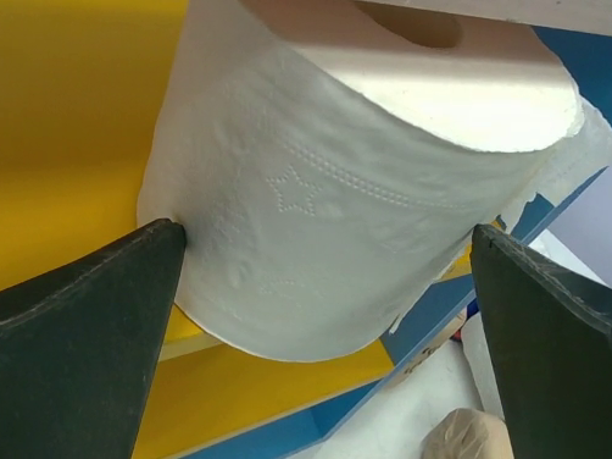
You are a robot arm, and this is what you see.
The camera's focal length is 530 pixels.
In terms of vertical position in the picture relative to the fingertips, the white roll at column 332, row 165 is further up.
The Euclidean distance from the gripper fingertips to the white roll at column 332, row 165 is 4cm.
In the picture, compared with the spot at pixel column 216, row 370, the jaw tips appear higher.
